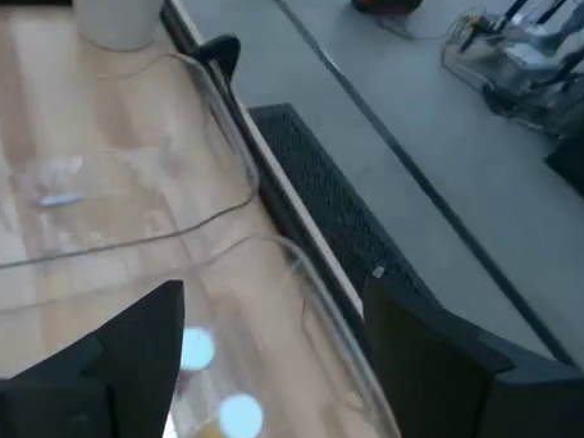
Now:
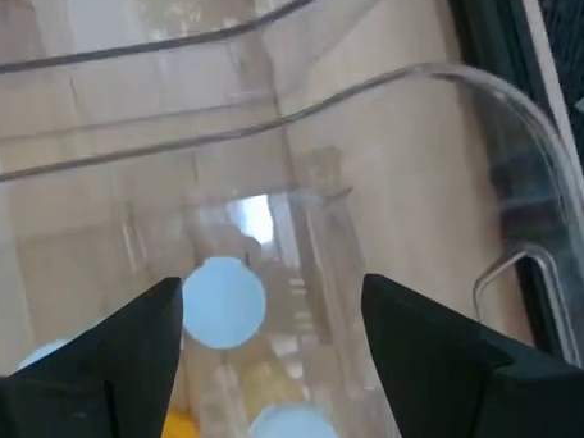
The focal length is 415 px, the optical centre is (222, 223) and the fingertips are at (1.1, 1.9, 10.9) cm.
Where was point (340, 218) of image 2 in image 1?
[243, 329]
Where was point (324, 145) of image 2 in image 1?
[225, 287]
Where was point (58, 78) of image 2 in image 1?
[72, 264]
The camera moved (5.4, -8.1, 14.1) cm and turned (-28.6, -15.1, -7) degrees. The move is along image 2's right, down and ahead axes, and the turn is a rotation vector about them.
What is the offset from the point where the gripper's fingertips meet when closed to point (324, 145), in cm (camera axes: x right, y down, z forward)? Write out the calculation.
Match in image 1: (225, 287)
Lens distortion: small
Corrected for the turn = (225, 287) rotated by (28.6, 15.1, 7) degrees = (347, 78)
Parallax in y = 78 − 145 = -67 px
Pixels from centre = 78 − 223 = -145 px
Depth = (focal length × move down − pixels from centre × move ahead) ÷ parallax = (415 × (-8.1) − (-145) × 14.1) ÷ (-67) = (-3361.5 − (-2044.5)) ÷ (-67) = -1317 ÷ (-67) = 19.7 cm
Right of the camera = (x − centre x) × depth ÷ focal length = (324 − 222) × 19.7 ÷ 415 = 4.8 cm
Down from the camera = (y − centre y) × depth ÷ focal length = (145 − 223) × 19.7 ÷ 415 = -3.7 cm
From the fingertips = (right, down, depth) − fingertips = (4.8, -3.7, 19.7) − (1.1, 1.9, 10.9) = (3.7, -5.6, 8.8) cm
Is that point where the fingertips would close? no
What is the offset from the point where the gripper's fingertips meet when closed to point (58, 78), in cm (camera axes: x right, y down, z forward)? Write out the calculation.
Match in image 1: (72, 264)
Lens distortion: small
Corrected for the turn = (72, 264) rotated by (28.6, 15.1, 7) degrees = (191, 37)
Parallax in x = 191 − 58 = 133 px
Pixels from centre = 191 − 222 = -31 px
Depth = (focal length × move right − pixels from centre × move ahead) ÷ parallax = (415 × 5.4 − (-31) × 14.1) ÷ 133 = (2241 − (-437.1)) ÷ 133 = 2678.1 ÷ 133 = 20.1 cm
Right of the camera = (x − centre x) × depth ÷ focal length = (58 − 222) × 20.1 ÷ 415 = -7.9 cm
Down from the camera = (y − centre y) × depth ÷ focal length = (78 − 223) × 20.1 ÷ 415 = -7.0 cm
From the fingertips = (right, down, depth) − fingertips = (-7.9, -7.0, 20.1) − (1.1, 1.9, 10.9) = (-9.0, -8.9, 9.2) cm
Is that point where the fingertips would close? no
